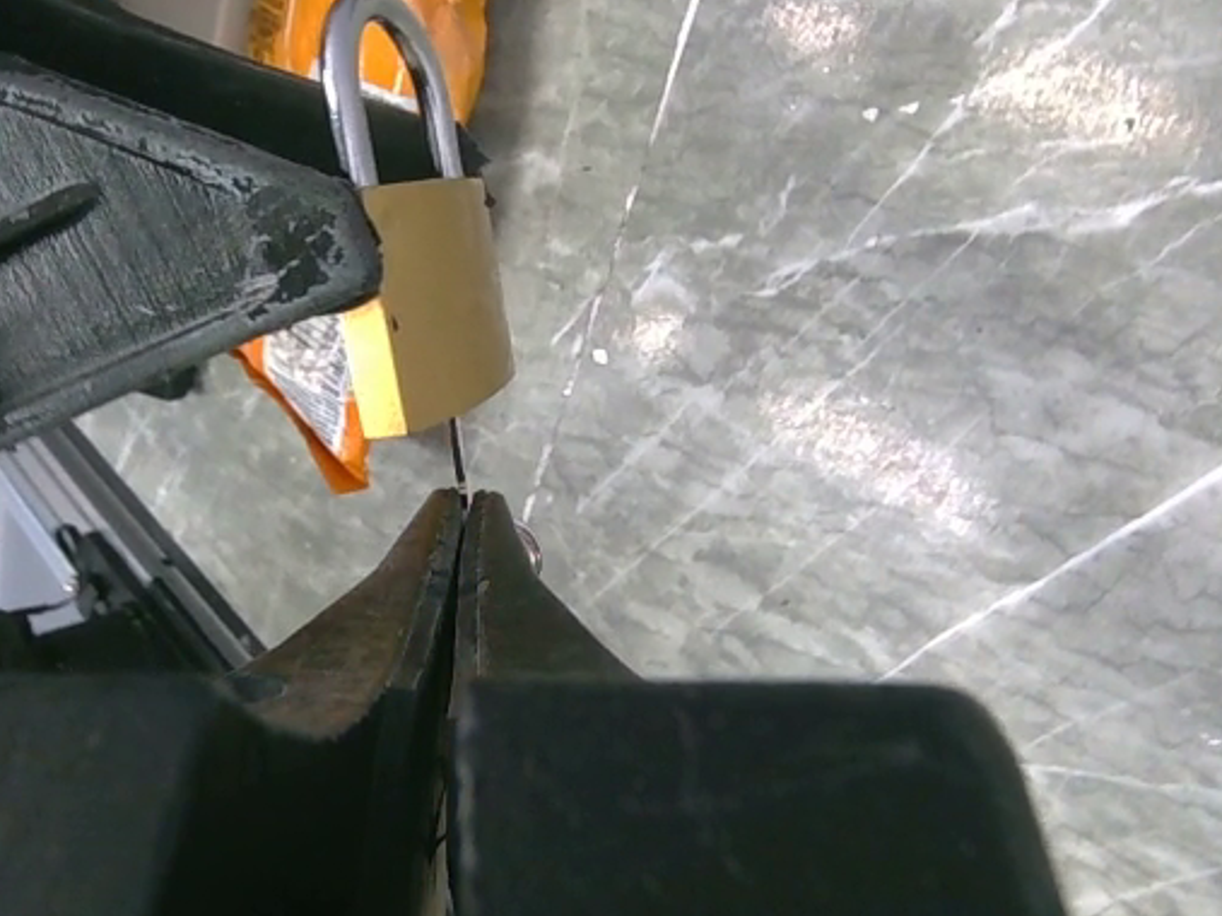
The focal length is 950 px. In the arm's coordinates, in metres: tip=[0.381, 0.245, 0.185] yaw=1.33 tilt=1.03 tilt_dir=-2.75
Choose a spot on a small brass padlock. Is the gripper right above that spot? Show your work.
Small brass padlock: at (427, 348)
Spot straight below the gripper: (904, 412)
Error right in the picture ≈ 0.013 m (measured in the arm's xy plane; from this camera angle, the point appears left of the landing spot)
Error up in the picture ≈ 0.027 m
Picture right, in the arm's axes = (cos(yaw), sin(yaw)) = (cos(1.33), sin(1.33)) = (0.238, 0.971)
Picture up, in the arm's axes = (-sin(yaw), cos(yaw)) = (-0.971, 0.238)
Move = error right · picture right + error up · picture up = 0.013 · (0.238, 0.971) + 0.027 · (-0.971, 0.238) = (-0.023, 0.019) m
Goal = tip + move = (0.381, 0.245) + (-0.023, 0.019) = (0.358, 0.264) m
Length of the move = √((-0.023)² + 0.019²) = 0.030 m
Lined up (within 0.02 m)? 0.030 ≥ 0.02, so no
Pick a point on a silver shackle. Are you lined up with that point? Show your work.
Silver shackle: at (369, 1)
Spot straight below the gripper: (904, 412)
Error right in the picture ≈ 0.005 m (measured in the arm's xy plane; from this camera angle, the point appears left of the landing spot)
Error up in the picture ≈ 0.071 m
Picture right, in the arm's axes = (cos(yaw), sin(yaw)) = (cos(1.33), sin(1.33)) = (0.238, 0.971)
Picture up, in the arm's axes = (-sin(yaw), cos(yaw)) = (-0.971, 0.238)
Move = error right · picture right + error up · picture up = 0.005 · (0.238, 0.971) + 0.071 · (-0.971, 0.238) = (-0.068, 0.022) m
Goal = tip + move = (0.381, 0.245) + (-0.068, 0.022) = (0.313, 0.267) m
Length of the move = √((-0.068)² + 0.022²) = 0.071 m
Lined up (within 0.02 m)? 0.071 ≥ 0.02, so no
